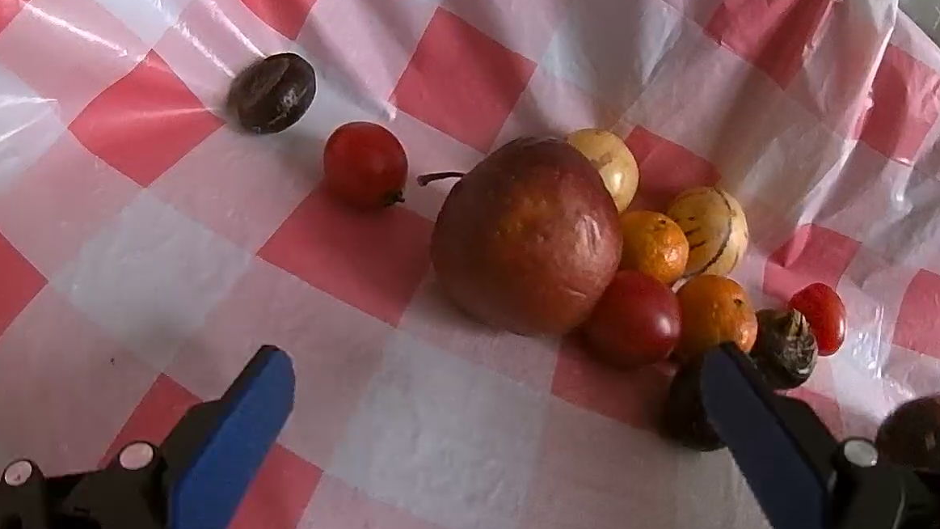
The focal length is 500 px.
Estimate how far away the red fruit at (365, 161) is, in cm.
19.4
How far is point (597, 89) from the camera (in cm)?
23.2
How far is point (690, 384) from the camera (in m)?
0.162
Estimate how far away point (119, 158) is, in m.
0.162
